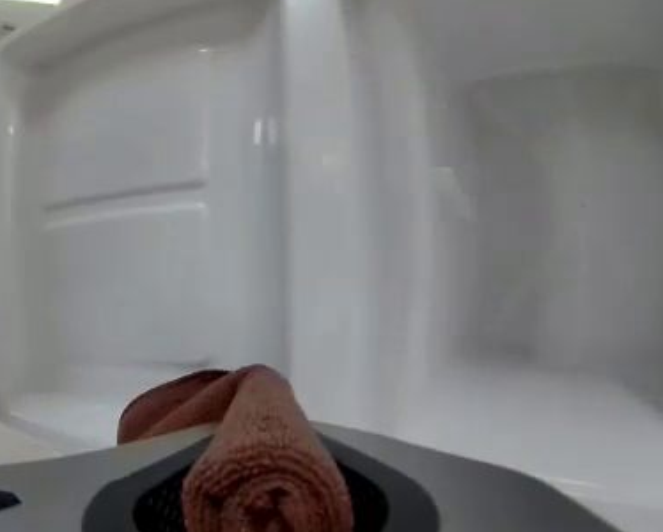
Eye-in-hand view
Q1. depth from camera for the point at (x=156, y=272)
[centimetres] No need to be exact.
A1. It's 15 cm away.

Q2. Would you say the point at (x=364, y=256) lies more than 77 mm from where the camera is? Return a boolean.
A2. true

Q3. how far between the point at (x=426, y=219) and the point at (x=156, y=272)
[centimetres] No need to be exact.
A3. Close to 17 cm.

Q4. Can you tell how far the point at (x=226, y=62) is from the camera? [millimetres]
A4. I'd estimate 143 mm.

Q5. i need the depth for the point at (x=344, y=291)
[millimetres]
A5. Roughly 121 mm from the viewpoint.

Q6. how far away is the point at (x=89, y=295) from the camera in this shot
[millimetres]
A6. Roughly 139 mm from the viewpoint.

